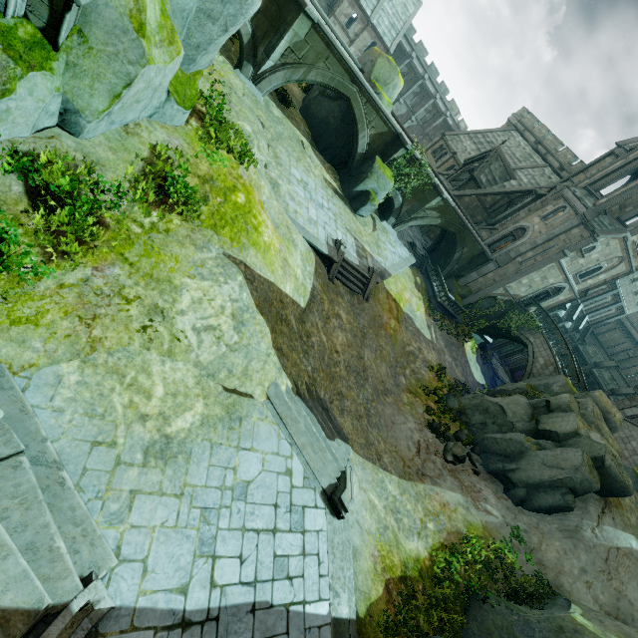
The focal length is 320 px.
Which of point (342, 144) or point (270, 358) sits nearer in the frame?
point (270, 358)

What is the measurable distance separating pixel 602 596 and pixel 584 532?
7.12 ft

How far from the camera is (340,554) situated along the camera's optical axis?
867cm

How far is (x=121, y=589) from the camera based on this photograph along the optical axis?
5.24 m

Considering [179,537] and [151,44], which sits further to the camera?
[151,44]

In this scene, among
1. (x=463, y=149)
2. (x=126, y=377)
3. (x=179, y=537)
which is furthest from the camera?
(x=463, y=149)

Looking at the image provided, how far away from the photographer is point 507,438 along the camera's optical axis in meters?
16.6

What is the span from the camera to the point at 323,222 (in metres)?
17.8

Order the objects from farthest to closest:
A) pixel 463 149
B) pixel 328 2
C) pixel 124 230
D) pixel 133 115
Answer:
1. pixel 328 2
2. pixel 463 149
3. pixel 133 115
4. pixel 124 230

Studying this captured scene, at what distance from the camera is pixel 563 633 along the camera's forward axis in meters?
9.68

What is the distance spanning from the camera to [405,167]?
22.8 meters

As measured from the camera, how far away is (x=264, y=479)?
8.03 meters

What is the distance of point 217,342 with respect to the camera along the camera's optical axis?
8.50m

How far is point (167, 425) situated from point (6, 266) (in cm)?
401

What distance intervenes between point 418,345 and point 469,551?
44.3 ft

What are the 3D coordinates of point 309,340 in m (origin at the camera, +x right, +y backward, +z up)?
(-0.40, -13.33, -0.90)

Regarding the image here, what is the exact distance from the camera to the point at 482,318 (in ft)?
105

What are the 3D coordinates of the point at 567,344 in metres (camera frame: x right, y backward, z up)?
(21.36, -27.39, -2.18)

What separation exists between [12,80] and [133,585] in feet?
29.9

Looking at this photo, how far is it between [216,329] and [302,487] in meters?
4.93

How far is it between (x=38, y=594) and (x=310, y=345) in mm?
9916

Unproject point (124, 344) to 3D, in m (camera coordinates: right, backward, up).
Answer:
(-4.27, -6.99, -0.56)

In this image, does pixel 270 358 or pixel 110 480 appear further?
pixel 270 358
